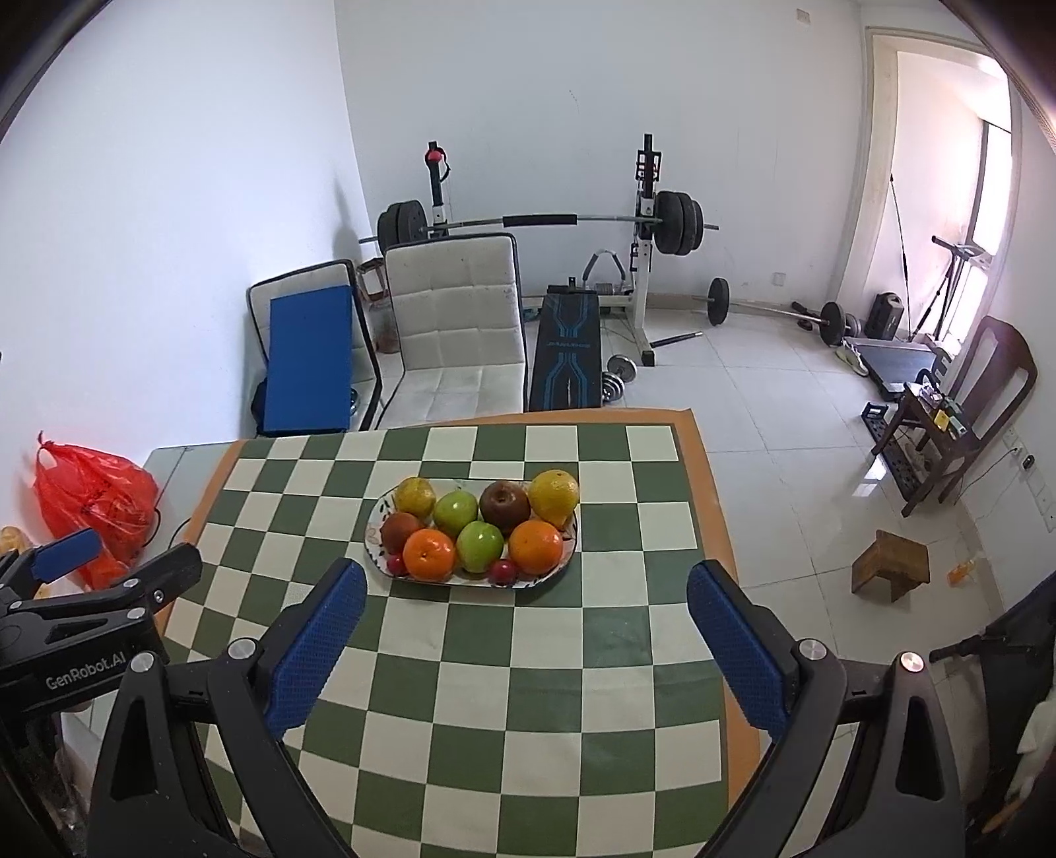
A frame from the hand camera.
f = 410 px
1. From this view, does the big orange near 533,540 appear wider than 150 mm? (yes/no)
no
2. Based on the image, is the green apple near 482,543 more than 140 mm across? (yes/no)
no
